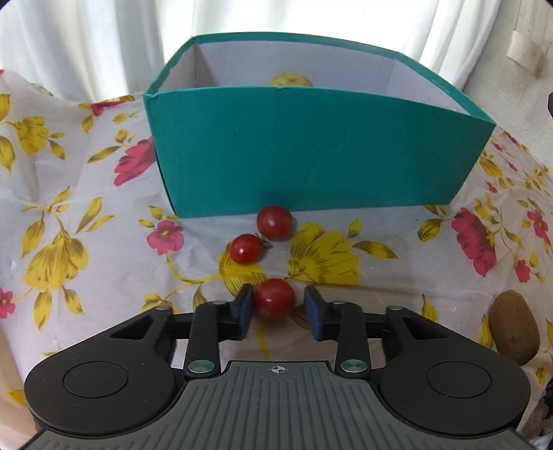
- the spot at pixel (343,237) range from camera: 0.206 m
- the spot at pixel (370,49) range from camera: 0.280 m
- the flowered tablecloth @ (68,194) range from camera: 0.212 m
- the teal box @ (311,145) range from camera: 0.163 m
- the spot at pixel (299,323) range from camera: 0.160 m
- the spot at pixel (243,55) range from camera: 0.276 m
